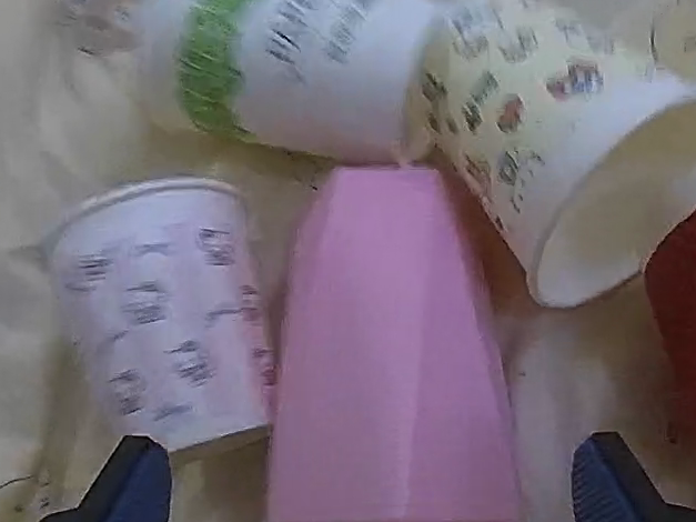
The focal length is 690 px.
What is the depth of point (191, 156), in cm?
24.2
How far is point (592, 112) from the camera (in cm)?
14.1
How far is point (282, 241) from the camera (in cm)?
22.9
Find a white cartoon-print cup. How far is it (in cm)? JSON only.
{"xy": [154, 273], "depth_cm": 17.8}
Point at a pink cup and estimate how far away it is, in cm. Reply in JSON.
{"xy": [395, 429], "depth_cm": 15.0}
